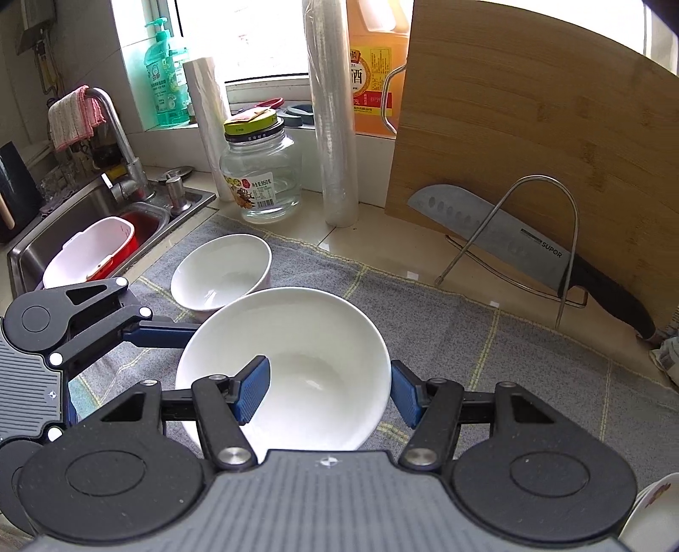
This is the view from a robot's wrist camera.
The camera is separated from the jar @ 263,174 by 384 millimetres.
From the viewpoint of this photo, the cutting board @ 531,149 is 221 millimetres away.
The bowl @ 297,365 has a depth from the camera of 169 millimetres.
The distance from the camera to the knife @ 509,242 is 263 millimetres.
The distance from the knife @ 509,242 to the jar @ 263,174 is 302 millimetres.
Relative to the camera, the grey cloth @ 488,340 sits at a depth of 277 millimetres.
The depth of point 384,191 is 422 millimetres.
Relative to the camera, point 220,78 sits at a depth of 370 millimetres.
